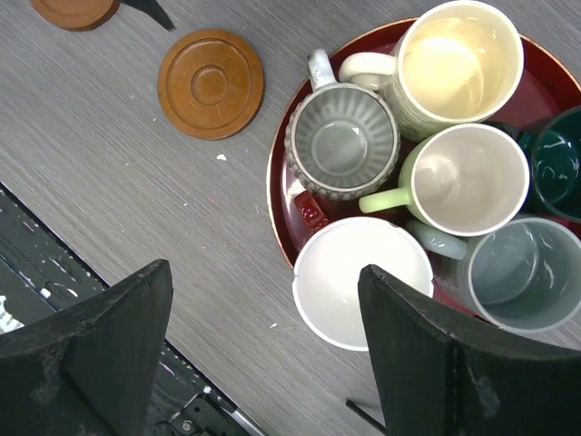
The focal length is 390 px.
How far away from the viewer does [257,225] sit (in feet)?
1.35

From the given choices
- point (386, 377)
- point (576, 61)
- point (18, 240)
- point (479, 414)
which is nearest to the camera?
point (479, 414)

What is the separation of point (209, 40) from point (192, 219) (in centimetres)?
18.2

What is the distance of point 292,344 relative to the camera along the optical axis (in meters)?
0.42

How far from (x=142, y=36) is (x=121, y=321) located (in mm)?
390

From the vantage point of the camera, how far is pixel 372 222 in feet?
1.02

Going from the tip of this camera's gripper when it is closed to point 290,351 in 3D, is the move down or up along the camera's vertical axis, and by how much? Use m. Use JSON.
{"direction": "down", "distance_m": 0.122}

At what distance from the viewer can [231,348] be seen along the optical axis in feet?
1.39

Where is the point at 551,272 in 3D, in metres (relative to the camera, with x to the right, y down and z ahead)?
(0.226, 0.047, 0.347)

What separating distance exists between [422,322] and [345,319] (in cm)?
25.7

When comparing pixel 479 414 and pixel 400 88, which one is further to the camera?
pixel 400 88

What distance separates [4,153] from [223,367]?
1.130 ft

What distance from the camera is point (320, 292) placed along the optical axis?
1.092 feet

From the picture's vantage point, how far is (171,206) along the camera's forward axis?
1.363 feet

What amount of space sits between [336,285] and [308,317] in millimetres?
36

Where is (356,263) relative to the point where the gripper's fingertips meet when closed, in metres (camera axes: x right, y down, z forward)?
(0.065, 0.019, 0.185)

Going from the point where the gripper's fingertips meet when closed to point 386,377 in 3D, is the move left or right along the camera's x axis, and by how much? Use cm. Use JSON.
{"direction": "right", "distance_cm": 3.8}

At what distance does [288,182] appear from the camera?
1.321 feet

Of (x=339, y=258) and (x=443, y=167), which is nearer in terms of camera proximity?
(x=339, y=258)

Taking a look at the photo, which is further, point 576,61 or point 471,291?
point 576,61

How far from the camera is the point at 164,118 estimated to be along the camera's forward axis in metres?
0.41

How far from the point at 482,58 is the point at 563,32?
4.09 inches

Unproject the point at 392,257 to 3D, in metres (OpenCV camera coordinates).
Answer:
(0.084, 0.033, 0.327)

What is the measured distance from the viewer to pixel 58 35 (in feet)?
1.34

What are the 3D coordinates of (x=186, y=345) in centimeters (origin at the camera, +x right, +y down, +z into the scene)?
(-11.5, 14.1, 42.6)

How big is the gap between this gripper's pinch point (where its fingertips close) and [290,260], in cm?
23.8

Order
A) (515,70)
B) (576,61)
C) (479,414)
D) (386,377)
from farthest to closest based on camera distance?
(576,61)
(515,70)
(386,377)
(479,414)
